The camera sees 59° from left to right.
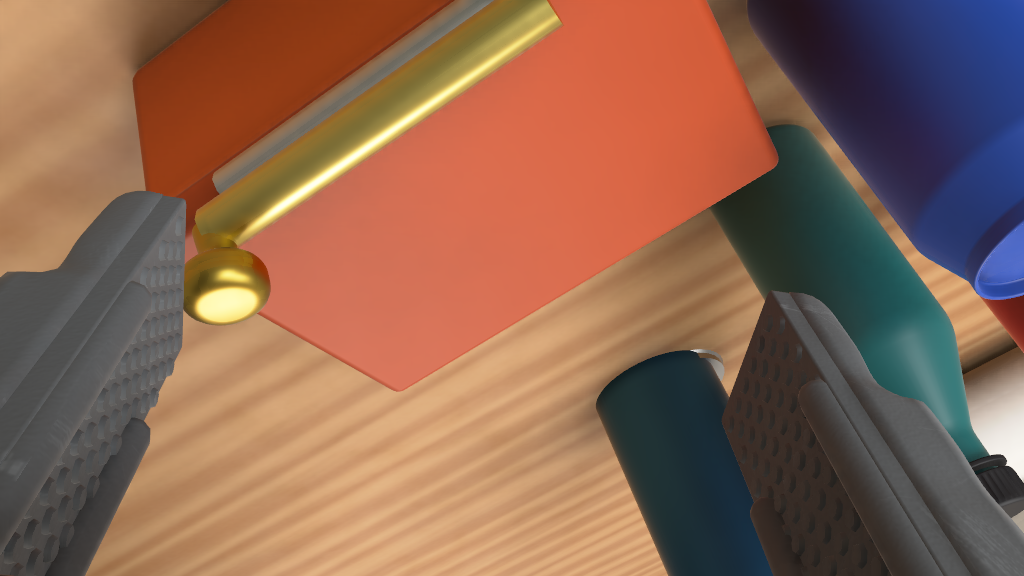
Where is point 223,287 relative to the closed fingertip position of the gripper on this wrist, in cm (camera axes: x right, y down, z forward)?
(-4.4, -0.5, 0.4)

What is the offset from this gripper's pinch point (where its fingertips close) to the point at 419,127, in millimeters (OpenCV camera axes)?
(-12, -37, 26)

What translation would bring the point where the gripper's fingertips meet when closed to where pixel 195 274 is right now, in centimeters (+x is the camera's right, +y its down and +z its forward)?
(-4.8, -0.7, 0.3)

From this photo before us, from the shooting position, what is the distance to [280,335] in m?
0.316

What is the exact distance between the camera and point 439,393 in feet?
1.256

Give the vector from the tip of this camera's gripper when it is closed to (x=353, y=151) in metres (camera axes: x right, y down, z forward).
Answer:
(-0.022, -0.029, 0.007)

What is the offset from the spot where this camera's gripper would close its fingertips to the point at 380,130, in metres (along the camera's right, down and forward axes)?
(-0.017, -0.032, 0.005)

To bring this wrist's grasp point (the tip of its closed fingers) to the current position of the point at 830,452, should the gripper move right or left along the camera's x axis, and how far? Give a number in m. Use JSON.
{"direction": "right", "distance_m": 0.048}

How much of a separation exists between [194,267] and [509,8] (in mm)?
70

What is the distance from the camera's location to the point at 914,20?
20.1cm

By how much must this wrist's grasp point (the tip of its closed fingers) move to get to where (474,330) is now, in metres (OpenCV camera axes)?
(-0.004, 0.006, 0.085)

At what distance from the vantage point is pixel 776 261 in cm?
28.9

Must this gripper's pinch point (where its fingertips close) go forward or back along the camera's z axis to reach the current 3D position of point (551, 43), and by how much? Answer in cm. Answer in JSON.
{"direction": "forward", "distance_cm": 2.0}

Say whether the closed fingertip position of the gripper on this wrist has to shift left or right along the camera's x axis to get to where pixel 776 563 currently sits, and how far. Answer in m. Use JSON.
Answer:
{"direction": "right", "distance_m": 0.044}

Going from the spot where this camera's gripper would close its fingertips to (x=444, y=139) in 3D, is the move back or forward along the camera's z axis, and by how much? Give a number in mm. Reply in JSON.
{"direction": "forward", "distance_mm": 30}

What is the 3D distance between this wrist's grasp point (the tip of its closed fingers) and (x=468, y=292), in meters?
0.072

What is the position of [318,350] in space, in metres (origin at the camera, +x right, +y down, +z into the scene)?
(-0.070, 0.023, 0.330)

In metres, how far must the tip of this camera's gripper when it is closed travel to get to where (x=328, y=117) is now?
0.045
